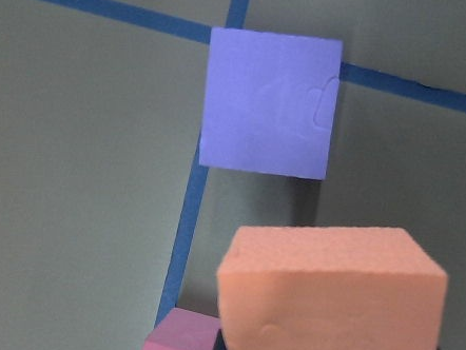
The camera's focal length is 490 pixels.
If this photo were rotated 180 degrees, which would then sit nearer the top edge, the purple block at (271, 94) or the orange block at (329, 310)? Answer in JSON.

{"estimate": "the orange block"}

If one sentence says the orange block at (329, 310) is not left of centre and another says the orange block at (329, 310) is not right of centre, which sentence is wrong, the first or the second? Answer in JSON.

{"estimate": "the second"}

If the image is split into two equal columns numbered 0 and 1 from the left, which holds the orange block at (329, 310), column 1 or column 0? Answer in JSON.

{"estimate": "column 1"}

